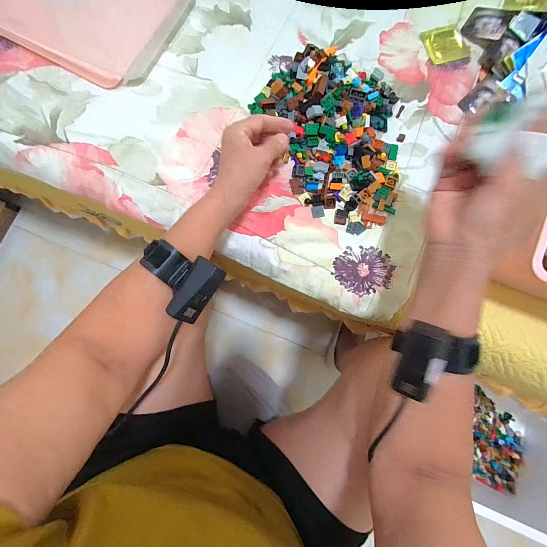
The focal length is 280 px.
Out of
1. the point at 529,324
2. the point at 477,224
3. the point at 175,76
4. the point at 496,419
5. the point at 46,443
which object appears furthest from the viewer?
the point at 496,419

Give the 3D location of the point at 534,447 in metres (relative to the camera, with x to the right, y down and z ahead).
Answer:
(0.677, 0.450, 0.719)

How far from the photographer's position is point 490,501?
734 mm

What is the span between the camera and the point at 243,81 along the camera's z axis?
43.3 centimetres

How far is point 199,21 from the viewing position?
0.447 meters

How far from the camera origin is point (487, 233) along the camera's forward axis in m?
0.240

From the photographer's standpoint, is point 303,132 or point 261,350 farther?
point 261,350

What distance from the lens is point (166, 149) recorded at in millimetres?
405

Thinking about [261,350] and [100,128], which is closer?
[100,128]

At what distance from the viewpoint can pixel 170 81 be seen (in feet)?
1.395

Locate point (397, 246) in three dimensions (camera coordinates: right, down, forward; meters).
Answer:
(0.170, -0.038, 0.381)

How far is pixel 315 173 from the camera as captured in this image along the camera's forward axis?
39.4cm

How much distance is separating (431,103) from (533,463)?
90.0 cm

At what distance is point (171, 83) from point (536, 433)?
3.755 ft

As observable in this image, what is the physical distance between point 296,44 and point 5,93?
17.91 inches

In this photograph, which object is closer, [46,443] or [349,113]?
[46,443]

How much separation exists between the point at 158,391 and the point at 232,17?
58.4cm

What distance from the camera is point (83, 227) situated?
2.878 ft

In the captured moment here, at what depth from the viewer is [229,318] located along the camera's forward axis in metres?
0.836

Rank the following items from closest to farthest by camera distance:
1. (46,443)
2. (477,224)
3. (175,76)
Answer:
(46,443) < (477,224) < (175,76)

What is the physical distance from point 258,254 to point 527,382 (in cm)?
44.0

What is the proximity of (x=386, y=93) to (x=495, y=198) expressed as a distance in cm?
26.9

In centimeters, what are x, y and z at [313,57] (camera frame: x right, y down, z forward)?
(6.0, -32.6, 41.9)
